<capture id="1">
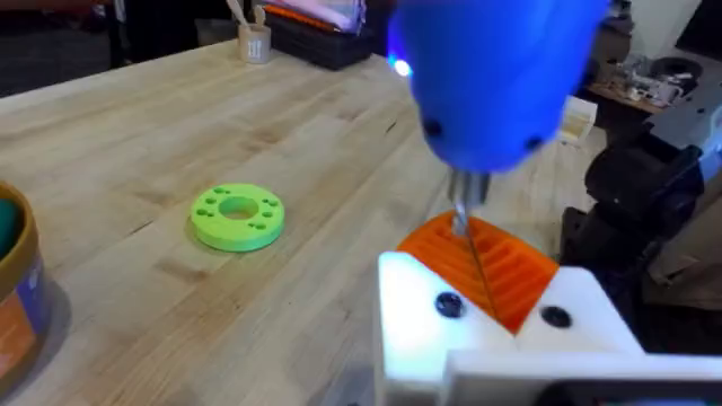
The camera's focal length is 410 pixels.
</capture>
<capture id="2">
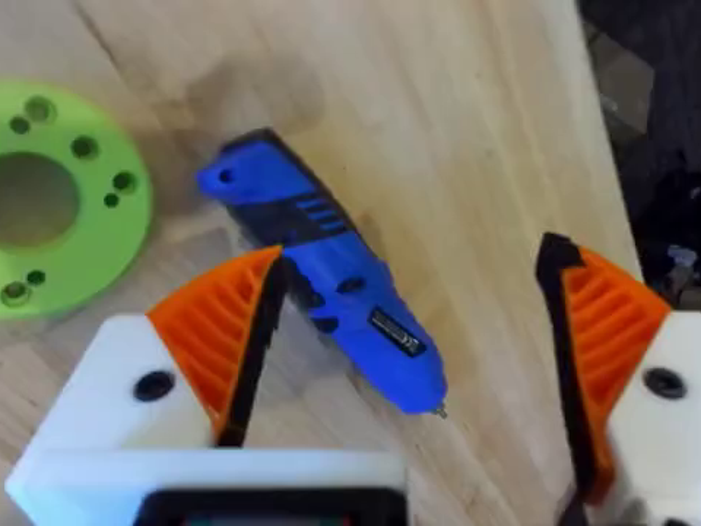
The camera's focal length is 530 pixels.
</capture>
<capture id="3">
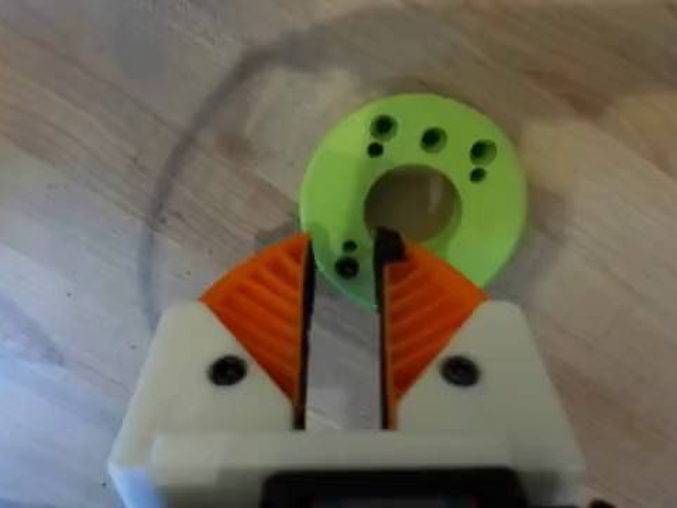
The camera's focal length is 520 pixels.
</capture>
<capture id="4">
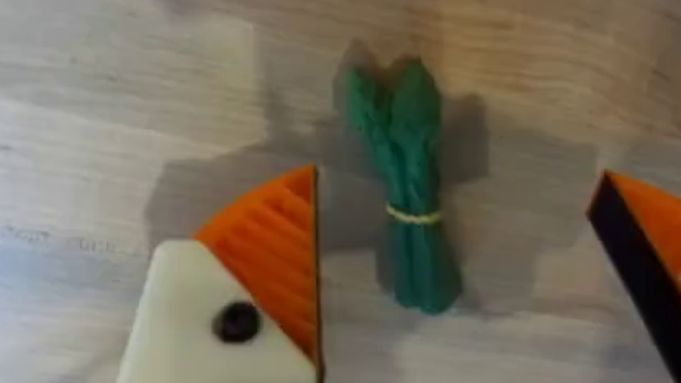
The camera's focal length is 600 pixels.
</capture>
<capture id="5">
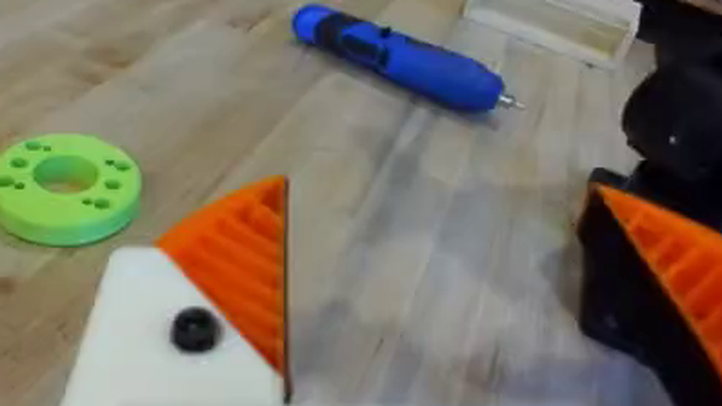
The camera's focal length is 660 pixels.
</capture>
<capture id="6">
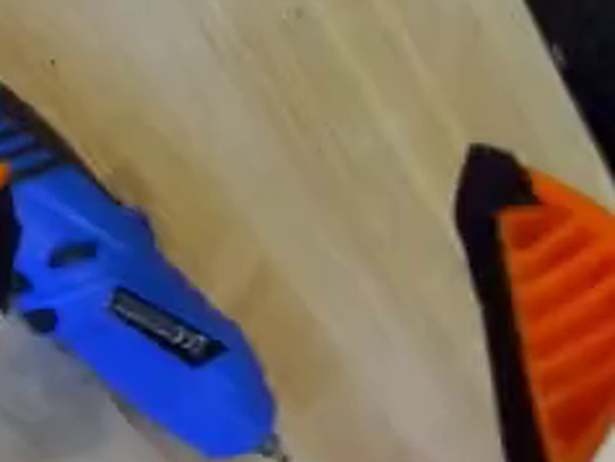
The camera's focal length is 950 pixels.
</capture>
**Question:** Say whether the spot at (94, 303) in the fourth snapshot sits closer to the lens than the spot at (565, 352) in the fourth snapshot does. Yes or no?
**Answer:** Yes.

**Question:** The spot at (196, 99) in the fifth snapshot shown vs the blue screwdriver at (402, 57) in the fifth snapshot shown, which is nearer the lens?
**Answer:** The spot at (196, 99) in the fifth snapshot shown is the nearer one.

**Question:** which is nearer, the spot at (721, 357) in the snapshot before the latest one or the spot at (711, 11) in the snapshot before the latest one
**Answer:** The nearer one is the spot at (721, 357) in the snapshot before the latest one.

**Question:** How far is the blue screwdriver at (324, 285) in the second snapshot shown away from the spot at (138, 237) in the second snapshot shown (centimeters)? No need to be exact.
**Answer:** Roughly 8 cm.

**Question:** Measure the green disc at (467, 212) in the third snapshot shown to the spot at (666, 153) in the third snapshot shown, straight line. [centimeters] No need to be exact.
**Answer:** I get 9 cm.

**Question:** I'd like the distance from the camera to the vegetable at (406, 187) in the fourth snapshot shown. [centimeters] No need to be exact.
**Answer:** 22 cm from the camera.

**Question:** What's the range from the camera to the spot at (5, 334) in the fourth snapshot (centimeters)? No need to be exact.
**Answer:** Roughly 22 cm from the viewpoint.

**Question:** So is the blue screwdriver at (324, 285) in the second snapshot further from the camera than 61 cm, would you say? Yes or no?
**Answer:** No.

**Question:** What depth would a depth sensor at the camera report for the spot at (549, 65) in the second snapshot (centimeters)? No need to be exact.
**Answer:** Its depth is about 42 cm.

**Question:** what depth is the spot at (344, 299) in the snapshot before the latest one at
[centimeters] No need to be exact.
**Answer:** Roughly 40 cm.

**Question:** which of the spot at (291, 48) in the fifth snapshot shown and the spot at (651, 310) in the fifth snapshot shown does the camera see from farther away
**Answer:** The spot at (291, 48) in the fifth snapshot shown, by depth.

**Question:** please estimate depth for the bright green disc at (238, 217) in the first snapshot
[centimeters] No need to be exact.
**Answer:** Estimated at 42 cm.

